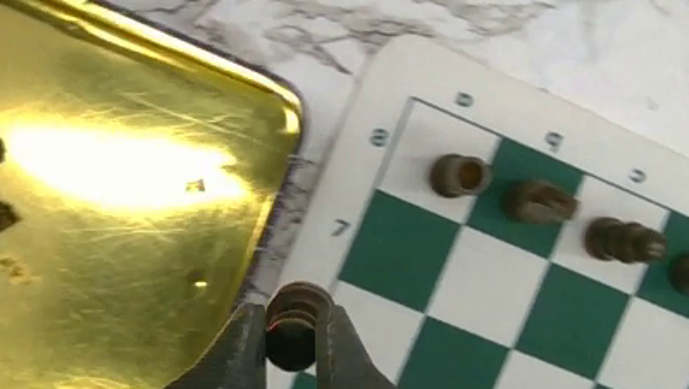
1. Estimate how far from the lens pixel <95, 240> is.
268 millimeters
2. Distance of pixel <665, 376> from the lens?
295 millimeters
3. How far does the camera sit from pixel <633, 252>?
257 millimeters
